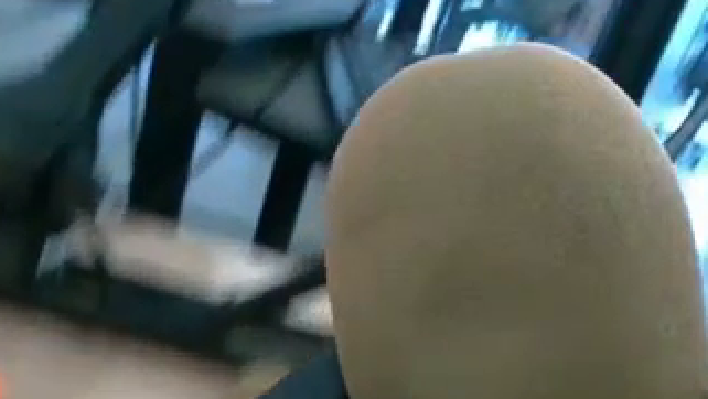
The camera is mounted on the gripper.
> Is the spot at pixel (x=276, y=47) or the spot at pixel (x=23, y=356) the nearer one?
the spot at pixel (x=23, y=356)
> How far off is the spot at pixel (x=349, y=60) from whoever took this picture?
around 1086 mm
> I'd like the distance from the camera to the spot at pixel (x=656, y=364).
around 75 mm
> I want to know how far the spot at pixel (x=276, y=47) is from the spot at pixel (x=349, y=60).
around 112 mm
> What's the distance from my viewpoint to the spot at pixel (x=484, y=256)?
around 77 mm
